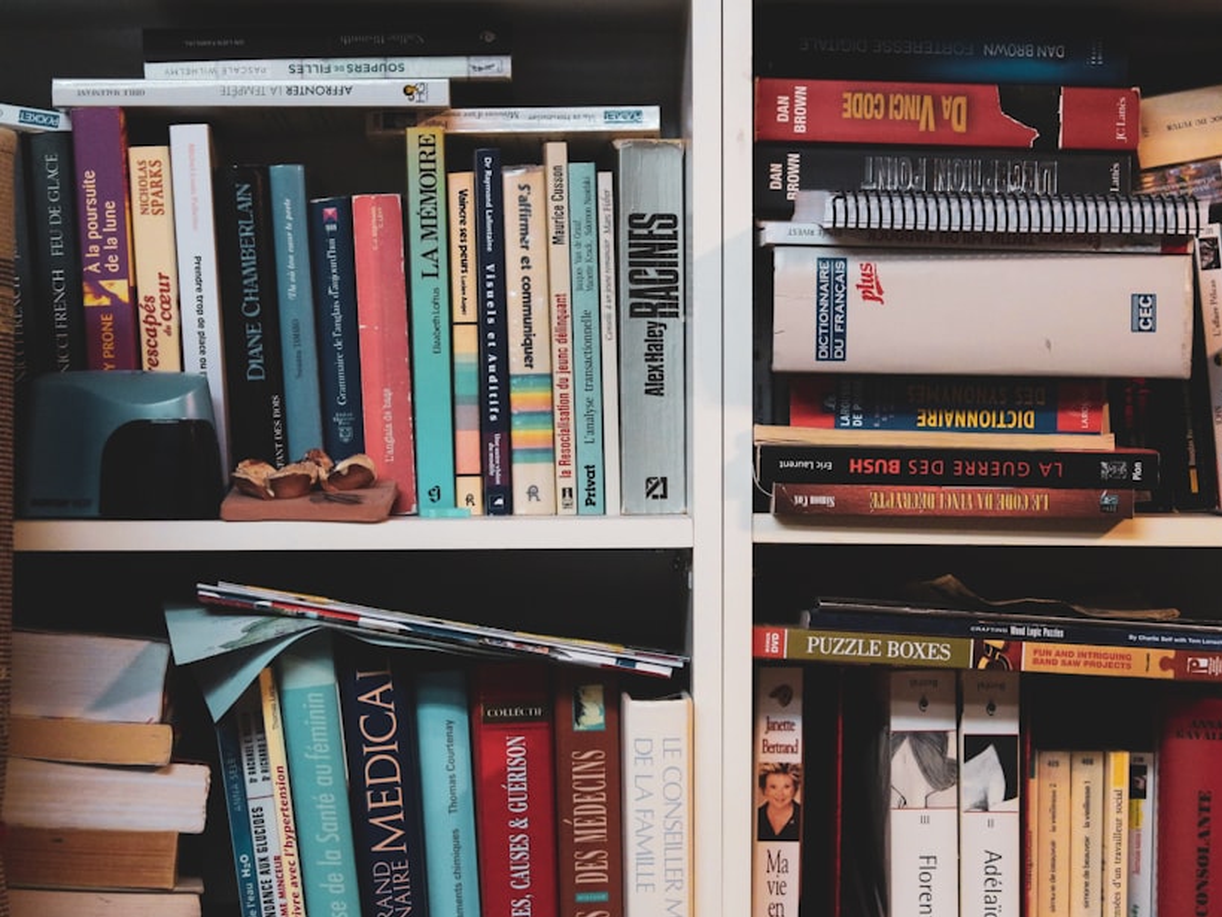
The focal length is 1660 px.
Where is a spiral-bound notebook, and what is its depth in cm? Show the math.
Location: (1000, 212)
Opposite edges: (798, 209), (1206, 215)
Size in pixels = sqrt((1206 - 798)**2 + (215 - 209)**2) = 408 px
Actual size ~ 23.3 cm
Depth = focal length * actual size / size in pixels = 1660 * 23.3 / 408 = 94.8 cm
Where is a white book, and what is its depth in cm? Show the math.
Location: (981, 312)
Opposite edges: (772, 309), (1192, 315)
Size in pixels = sqrt((1192 - 772)**2 + (315 - 309)**2) = 420 px
Actual size ~ 24.2 cm
Depth = focal length * actual size / size in pixels = 1660 * 24.2 / 420 = 95.6 cm
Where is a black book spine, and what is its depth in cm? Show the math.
Location: (953, 467)
Opposite edges: (756, 464), (1158, 470)
Size in pixels = sqrt((1158 - 756)**2 + (470 - 464)**2) = 402 px
Actual size ~ 23.3 cm
Depth = focal length * actual size / size in pixels = 1660 * 23.3 / 402 = 96.2 cm
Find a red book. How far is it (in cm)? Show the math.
Location: (947, 114)
Opposite edges: (756, 108), (1137, 120)
Size in pixels = sqrt((1137 - 756)**2 + (120 - 108)**2) = 381 px
Actual size ~ 22.8 cm
Depth = focal length * actual size / size in pixels = 1660 * 22.8 / 381 = 99.3 cm
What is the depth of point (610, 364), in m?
0.991
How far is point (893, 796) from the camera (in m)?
1.003
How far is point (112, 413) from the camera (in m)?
0.955
